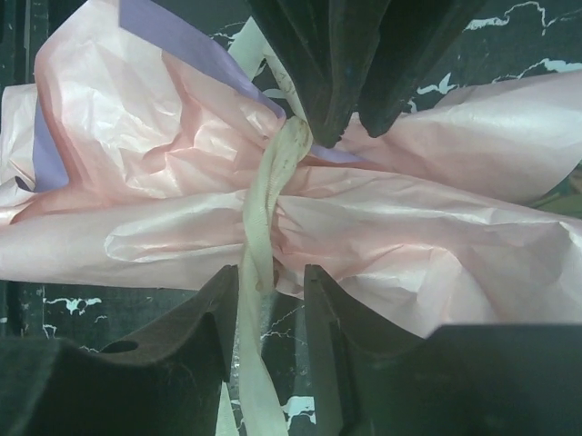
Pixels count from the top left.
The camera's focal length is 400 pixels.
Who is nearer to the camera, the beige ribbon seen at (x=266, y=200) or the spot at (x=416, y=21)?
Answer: the spot at (x=416, y=21)
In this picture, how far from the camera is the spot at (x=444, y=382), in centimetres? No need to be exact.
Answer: 3 centimetres
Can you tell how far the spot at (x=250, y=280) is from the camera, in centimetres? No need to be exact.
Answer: 17 centimetres
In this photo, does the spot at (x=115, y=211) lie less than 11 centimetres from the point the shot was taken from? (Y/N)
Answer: N
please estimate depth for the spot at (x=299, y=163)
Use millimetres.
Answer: 187 millimetres
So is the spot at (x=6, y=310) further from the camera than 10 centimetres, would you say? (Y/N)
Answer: Y
